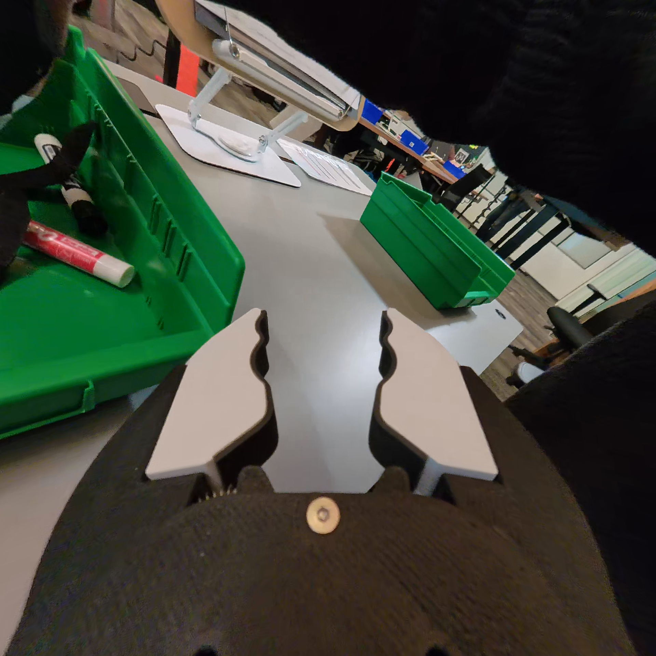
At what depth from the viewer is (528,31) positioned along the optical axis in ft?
0.471

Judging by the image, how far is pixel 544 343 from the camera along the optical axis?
341.2 cm

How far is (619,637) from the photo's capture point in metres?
0.040

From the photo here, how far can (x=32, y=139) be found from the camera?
0.250 metres

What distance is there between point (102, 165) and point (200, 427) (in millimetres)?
269

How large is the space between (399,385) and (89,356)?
0.451ft

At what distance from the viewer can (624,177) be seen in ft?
0.567

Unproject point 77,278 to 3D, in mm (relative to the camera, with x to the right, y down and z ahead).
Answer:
(-179, -35, 196)

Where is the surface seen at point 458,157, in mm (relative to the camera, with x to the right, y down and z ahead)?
(1728, -2264, 3658)

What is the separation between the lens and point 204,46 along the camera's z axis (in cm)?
31.1

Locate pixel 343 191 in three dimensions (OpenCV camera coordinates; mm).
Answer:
(39, -343, 692)

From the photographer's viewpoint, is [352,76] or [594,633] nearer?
[594,633]

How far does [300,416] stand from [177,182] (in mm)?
181

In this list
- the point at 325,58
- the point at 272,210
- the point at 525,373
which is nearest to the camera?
the point at 325,58

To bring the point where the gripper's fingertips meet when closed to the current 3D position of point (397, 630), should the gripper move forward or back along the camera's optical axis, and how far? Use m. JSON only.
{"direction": "back", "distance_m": 0.106}

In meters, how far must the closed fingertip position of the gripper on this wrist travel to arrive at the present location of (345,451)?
0.133

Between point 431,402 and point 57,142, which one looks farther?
point 57,142

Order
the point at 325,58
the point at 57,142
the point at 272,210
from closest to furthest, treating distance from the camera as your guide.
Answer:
the point at 325,58
the point at 57,142
the point at 272,210

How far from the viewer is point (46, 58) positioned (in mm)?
129

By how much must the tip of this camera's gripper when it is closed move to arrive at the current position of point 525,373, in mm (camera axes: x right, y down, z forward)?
(378, 97, 380)

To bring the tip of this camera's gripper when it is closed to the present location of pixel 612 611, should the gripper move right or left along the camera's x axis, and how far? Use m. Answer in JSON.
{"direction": "right", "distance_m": 0.046}

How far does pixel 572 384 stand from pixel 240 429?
243 millimetres

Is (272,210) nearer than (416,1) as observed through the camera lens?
No

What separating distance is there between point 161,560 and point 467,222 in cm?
577.5

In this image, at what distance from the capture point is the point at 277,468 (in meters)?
0.186

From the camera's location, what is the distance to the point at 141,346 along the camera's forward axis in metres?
0.141

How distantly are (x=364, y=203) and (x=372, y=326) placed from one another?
0.484 m
